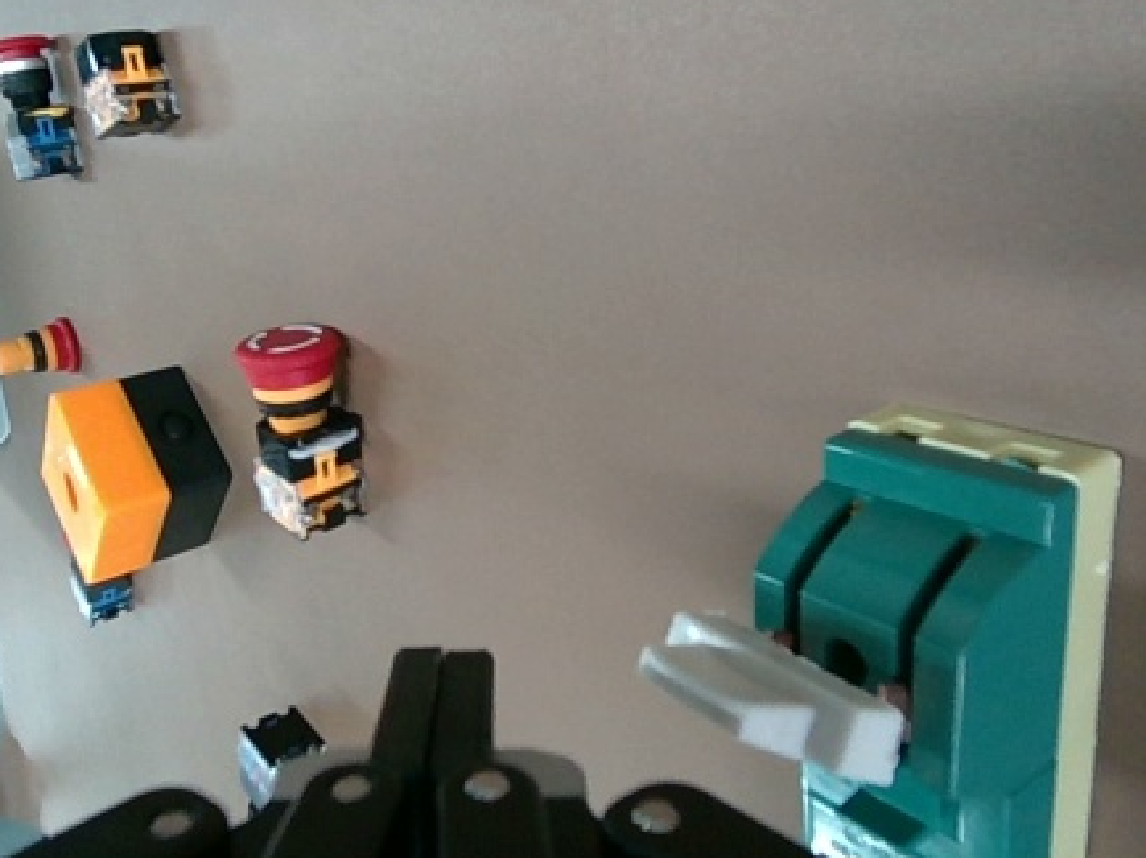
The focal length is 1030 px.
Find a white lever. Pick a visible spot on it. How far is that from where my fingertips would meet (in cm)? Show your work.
Where the fingertips would meet: pixel (439, 724), depth ≈ 16.4 cm
White lever: pixel (782, 706), depth ≈ 14.8 cm
Ahead = object depth - fingertip depth = 14.8 - 16.4 = -1.6 cm
Right of the fingertips ≈ 5.1 cm
Down from the fingertips ≈ -0.8 cm
Straight-line distance = sqrt(ahead^2 + right^2 + down^2) = sqrt((-1.6)^2 + 5.1^2 + (-0.8)^2) = 5.4 cm
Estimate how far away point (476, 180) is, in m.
0.297
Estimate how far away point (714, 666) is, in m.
0.159
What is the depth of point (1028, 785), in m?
0.172
